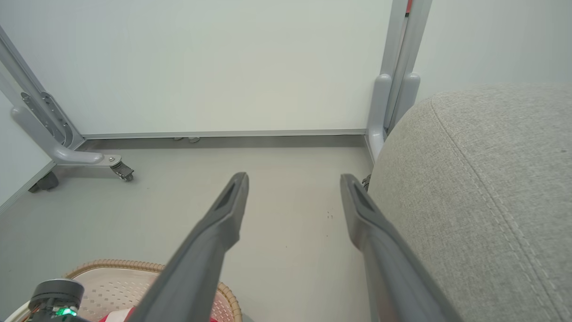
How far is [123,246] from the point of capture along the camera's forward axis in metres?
0.526

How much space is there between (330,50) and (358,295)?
1.697 ft

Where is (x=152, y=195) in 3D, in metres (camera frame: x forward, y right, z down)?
(0.636, -0.371, 0.097)

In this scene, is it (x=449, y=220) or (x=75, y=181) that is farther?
(x=75, y=181)

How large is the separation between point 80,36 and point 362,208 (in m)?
0.778

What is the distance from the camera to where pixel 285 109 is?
64.3cm

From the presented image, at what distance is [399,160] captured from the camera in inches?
10.87

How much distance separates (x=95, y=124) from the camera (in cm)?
72.4

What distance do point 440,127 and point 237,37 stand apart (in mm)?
471

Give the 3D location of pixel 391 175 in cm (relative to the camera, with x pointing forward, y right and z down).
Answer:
(28.9, 13.3, 1.8)

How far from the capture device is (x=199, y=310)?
0.197 feet

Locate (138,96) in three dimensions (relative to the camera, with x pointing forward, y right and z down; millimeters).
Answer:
(648, -421, -184)

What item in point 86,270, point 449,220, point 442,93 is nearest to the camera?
point 449,220

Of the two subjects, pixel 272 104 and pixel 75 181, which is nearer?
pixel 272 104

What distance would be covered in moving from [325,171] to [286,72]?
28.5 cm

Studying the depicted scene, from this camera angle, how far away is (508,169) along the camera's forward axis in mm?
171

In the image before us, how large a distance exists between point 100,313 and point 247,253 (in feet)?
0.860

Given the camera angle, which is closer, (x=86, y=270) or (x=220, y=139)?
(x=86, y=270)

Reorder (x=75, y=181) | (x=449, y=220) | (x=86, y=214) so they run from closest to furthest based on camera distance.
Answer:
(x=449, y=220)
(x=86, y=214)
(x=75, y=181)

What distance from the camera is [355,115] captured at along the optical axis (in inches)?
25.09

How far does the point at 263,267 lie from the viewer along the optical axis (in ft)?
1.534

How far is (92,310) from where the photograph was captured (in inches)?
13.82

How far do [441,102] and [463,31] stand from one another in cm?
36.1
